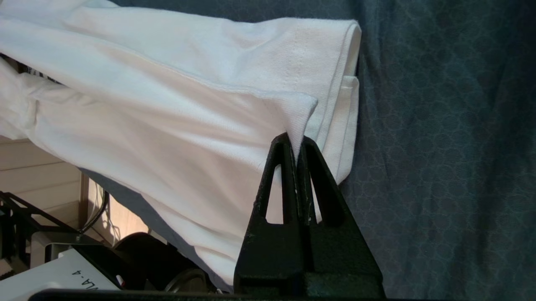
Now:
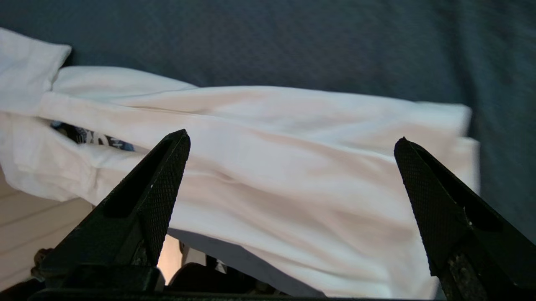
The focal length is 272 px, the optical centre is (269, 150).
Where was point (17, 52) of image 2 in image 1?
out of view
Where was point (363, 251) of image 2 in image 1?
[238, 207]
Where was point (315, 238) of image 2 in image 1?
[196, 187]
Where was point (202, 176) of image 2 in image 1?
[107, 110]
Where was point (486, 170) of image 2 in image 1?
[363, 117]
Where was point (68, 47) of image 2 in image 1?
out of view
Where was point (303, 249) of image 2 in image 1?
[185, 199]
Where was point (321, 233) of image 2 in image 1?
[202, 182]
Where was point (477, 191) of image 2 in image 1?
[353, 143]
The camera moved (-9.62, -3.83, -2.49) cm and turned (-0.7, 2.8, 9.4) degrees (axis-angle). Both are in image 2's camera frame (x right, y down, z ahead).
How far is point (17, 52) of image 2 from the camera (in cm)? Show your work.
Match in image 1: out of view, so can't triangulate
Depth ≈ 35.8 cm
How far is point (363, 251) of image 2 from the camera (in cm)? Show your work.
Match in image 1: (238, 207)
Lens distortion: small
Without the rotation = (238, 207) rotated by (0.7, -2.8, -9.4) degrees = (234, 209)
Disparity in x = 234 - 363 = -129 px
Pixels from centre = 234 - 269 = -35 px
Depth = (focal length * move right - pixels from centre * move ahead) / disparity = (272 * (-9.62) - (-35) * (-2.49)) / (-129) = (-2616.64 - 87.15) / (-129) = -2703.79 / (-129) = 21.0 cm
